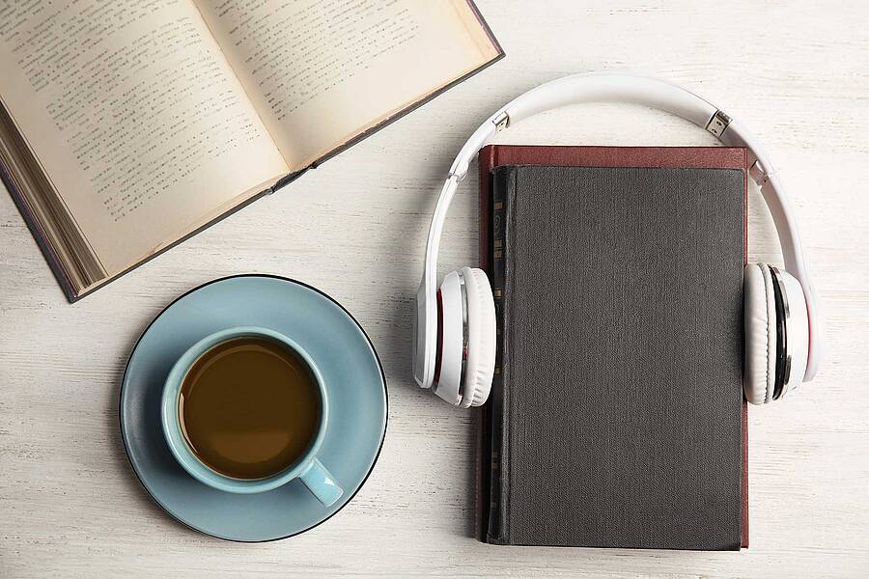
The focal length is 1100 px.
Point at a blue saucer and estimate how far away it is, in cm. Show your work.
Position in the image: (333, 364)
Edge pixels: (154, 499), (350, 316)
Size in the image = √((350 - 154)² + (499 - 316)²) = 268 px
Actual size ≈ 14.4 cm
Distance = focal length × actual size / size in the image = 1100 × 14.4 / 268 = 59.1 cm
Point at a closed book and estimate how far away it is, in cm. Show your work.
Position in the image: (614, 348)
Edge pixels: (614, 545), (617, 149)
Size in the image = √((617 - 614)² + (545 - 149)²) = 396 px
Actual size ≈ 20.9 cm
Distance = focal length × actual size / size in the image = 1100 × 20.9 / 396 = 58.1 cm
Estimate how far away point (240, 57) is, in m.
0.583
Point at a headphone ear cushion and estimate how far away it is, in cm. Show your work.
Position in the image: (479, 338)
Edge pixels: (478, 405), (479, 269)
Size in the image = √((479 - 478)² + (405 - 269)²) = 136 px
Actual size ≈ 6.9 cm
Distance = focal length × actual size / size in the image = 1100 × 6.9 / 136 = 55.8 cm
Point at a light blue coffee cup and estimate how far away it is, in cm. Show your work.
Position in the image: (226, 482)
Edge pixels: (176, 365), (336, 500)
Size in the image = √((336 - 176)² + (500 - 365)²) = 209 px
Actual size ≈ 10.6 cm
Distance = focal length × actual size / size in the image = 1100 × 10.6 / 209 = 55.8 cm
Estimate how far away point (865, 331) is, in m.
0.614
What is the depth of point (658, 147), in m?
0.601
